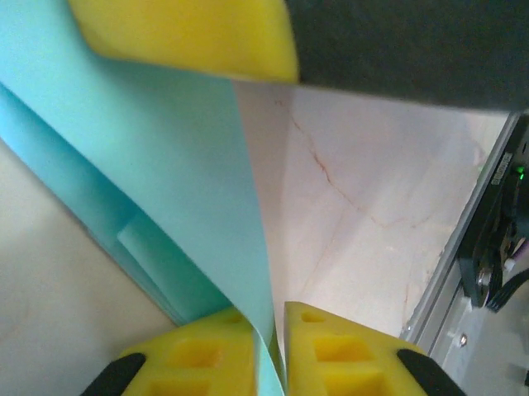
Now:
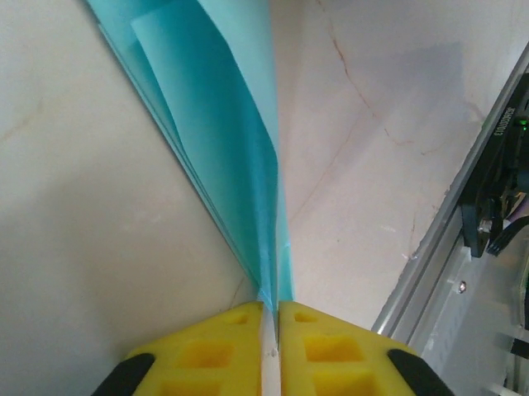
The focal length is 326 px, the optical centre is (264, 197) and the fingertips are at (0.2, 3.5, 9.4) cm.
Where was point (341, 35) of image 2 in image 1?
[322, 149]
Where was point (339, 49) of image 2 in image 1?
[320, 163]
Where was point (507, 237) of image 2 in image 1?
[506, 295]
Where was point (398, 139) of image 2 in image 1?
[386, 221]
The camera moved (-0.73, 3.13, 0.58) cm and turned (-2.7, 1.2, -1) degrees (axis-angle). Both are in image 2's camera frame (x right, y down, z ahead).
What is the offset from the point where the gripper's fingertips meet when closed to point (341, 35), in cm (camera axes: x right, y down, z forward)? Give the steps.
Same point in image 1: (322, 149)
Lens distortion: small
Corrected for the turn = (322, 149) rotated by (2.7, -1.2, 1) degrees = (316, 134)
Shift in y = 134 - 35 = 99 px
Pixels from centre = 134 - 197 = -63 px
Depth = (focal length * move down - pixels from centre * move ahead) / shift = (326 * 3.13 - (-63) * 0.58) / 99 = (1020.38 - (-36.54)) / 99 = 1056.92 / 99 = 10.7 cm
Right of the camera = (x - centre x) * depth / focal length = (341 - 264) * 10.7 / 326 = 2.5 cm
Down from the camera = (y - centre y) * depth / focal length = (35 - 197) * 10.7 / 326 = -5.3 cm
Offset = (right, down, depth) - fingertips = (2.5, -5.3, 10.7) - (0.2, 3.5, 9.4) = (2.3, -8.8, 1.3) cm
Between the fingers? no
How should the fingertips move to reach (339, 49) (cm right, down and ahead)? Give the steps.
Same point in image 1: (320, 163)
Lens distortion: small
Corrected for the turn = (320, 163) rotated by (2.7, -1.2, 1) degrees = (314, 148)
Shift in y = 148 - 49 = 99 px
Pixels from centre = 148 - 197 = -49 px
Depth = (focal length * move down - pixels from centre * move ahead) / shift = (326 * 3.13 - (-49) * 0.58) / 99 = (1020.38 - (-28.42)) / 99 = 1048.8 / 99 = 10.6 cm
Right of the camera = (x - centre x) * depth / focal length = (339 - 264) * 10.6 / 326 = 2.4 cm
Down from the camera = (y - centre y) * depth / focal length = (49 - 197) * 10.6 / 326 = -4.8 cm
Offset = (right, down, depth) - fingertips = (2.4, -4.8, 10.6) - (0.2, 3.5, 9.4) = (2.2, -8.3, 1.2) cm
Between the fingers? no
